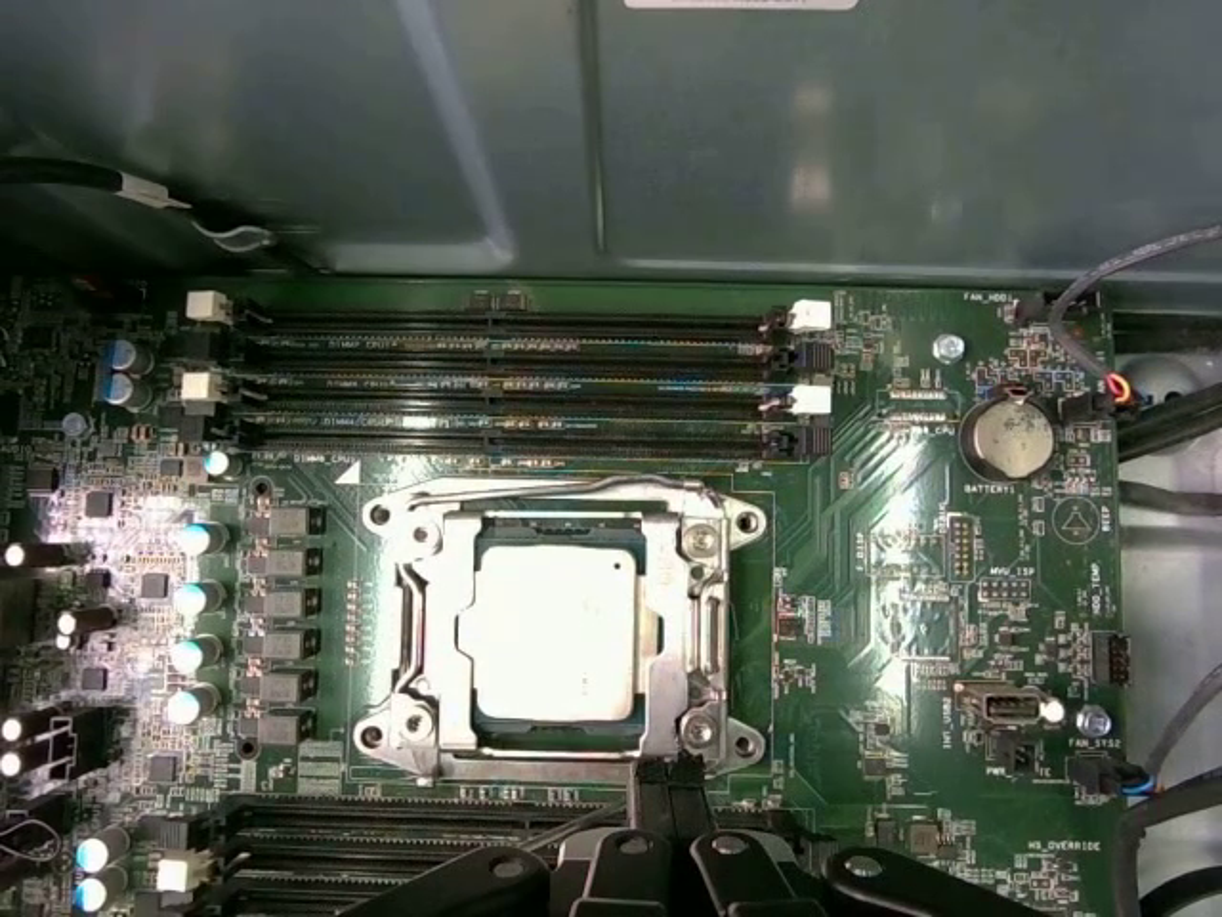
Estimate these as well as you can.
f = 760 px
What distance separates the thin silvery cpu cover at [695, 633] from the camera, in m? 0.186 m or so.
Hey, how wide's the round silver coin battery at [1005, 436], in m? I'd estimate 0.023 m.
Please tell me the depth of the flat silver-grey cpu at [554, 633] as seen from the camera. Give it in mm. That's 185 mm.
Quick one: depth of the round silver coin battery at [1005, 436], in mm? Its depth is about 188 mm.
